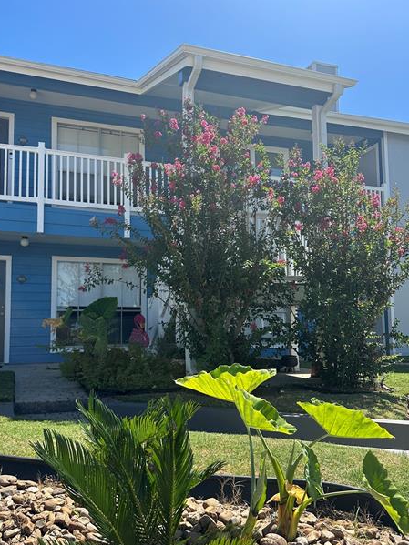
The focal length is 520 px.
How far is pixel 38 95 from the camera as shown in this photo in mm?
11050

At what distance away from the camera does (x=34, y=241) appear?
36.1 ft

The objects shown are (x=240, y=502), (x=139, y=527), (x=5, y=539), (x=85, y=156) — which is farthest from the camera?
(x=85, y=156)

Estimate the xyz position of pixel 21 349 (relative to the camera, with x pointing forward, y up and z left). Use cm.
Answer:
(1073, -162, 383)

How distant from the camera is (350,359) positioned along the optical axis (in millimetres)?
7104

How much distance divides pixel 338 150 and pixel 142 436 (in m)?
6.98

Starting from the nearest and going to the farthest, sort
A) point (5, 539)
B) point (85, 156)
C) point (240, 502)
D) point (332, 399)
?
point (5, 539)
point (240, 502)
point (332, 399)
point (85, 156)

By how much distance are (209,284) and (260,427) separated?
485 cm

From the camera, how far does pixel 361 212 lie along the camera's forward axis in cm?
746

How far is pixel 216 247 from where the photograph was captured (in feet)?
23.1

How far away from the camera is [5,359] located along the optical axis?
10.7 meters

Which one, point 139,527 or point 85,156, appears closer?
point 139,527

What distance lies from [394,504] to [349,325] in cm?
478

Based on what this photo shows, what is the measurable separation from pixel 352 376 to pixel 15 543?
5.76 metres

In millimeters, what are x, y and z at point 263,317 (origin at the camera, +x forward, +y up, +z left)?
(7565, -665, -861)

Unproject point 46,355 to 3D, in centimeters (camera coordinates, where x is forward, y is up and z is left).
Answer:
(1090, -176, 335)

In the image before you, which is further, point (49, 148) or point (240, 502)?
point (49, 148)

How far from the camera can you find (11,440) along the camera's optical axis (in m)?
4.06

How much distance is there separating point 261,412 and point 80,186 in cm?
896

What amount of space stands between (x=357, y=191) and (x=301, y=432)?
366 cm

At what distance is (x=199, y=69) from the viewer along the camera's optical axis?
895 centimetres

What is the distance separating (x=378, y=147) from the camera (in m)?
14.2

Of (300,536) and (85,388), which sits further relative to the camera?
(85,388)
